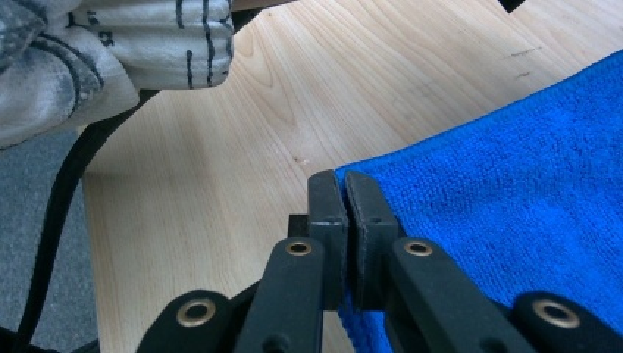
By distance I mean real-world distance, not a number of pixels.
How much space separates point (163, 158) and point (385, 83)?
156mm

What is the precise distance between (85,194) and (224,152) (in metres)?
0.080

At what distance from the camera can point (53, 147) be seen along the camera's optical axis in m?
1.009

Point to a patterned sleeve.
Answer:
[110,50]

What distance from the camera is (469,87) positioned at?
224 millimetres

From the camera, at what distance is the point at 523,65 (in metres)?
0.237

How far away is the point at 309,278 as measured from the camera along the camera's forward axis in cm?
6.1

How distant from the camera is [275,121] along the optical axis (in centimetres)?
20.7

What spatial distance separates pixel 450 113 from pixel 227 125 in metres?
0.146

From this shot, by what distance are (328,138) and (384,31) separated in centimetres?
12.6

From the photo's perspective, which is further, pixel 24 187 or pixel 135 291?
pixel 24 187

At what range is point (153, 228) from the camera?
0.166 meters

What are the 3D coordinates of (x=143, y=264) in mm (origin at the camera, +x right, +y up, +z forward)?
(-82, -43, 156)

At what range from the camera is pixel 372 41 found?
0.837 ft

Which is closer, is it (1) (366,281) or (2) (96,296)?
(1) (366,281)

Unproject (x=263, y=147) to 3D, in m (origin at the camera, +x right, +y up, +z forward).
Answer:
(-0.029, 0.017, 0.195)

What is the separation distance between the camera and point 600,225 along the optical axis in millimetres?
165

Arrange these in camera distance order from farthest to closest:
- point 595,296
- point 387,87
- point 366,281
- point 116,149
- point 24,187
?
point 24,187, point 387,87, point 116,149, point 595,296, point 366,281
